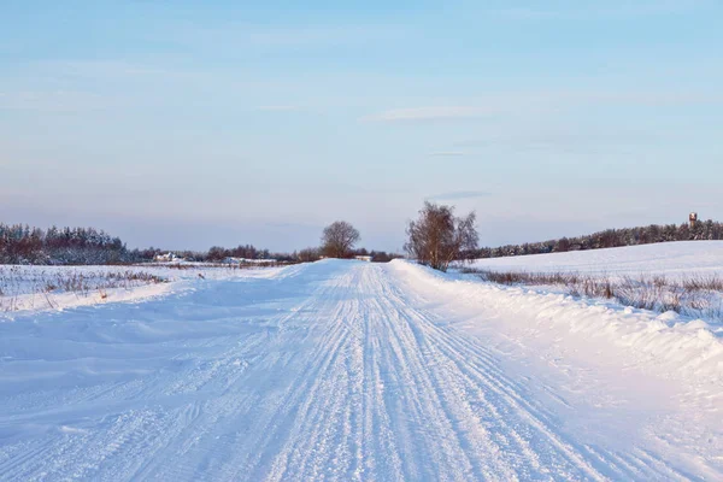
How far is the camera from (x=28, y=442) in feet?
14.6

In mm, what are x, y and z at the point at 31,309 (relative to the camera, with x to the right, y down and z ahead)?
(-7778, 1607, 13109)

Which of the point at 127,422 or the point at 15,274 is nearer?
the point at 127,422

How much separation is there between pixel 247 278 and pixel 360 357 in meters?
18.3

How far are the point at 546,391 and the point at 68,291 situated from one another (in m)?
17.8

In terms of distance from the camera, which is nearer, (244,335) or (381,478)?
(381,478)

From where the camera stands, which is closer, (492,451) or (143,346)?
(492,451)

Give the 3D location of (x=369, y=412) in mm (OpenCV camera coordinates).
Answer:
(76, 1676, 5422)

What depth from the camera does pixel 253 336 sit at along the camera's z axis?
10.4 m

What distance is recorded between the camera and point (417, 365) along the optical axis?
779 cm

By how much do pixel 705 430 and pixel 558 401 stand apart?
1430 millimetres

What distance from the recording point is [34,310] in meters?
12.0

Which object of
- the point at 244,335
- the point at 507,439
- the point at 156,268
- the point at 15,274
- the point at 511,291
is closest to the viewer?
the point at 507,439

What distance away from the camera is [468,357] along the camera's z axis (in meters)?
8.53

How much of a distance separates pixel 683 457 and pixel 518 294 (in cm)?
1196

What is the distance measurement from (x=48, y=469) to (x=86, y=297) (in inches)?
561

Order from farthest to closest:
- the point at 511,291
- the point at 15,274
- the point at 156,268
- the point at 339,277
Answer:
the point at 156,268 > the point at 339,277 > the point at 15,274 > the point at 511,291

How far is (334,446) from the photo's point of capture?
443 centimetres

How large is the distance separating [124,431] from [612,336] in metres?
7.68

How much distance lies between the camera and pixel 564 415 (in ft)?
18.0

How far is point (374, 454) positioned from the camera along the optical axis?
4.24 m

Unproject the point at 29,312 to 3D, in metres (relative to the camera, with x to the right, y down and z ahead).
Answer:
(-6.54, 1.41, 10.95)

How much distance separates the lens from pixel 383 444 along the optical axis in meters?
4.50
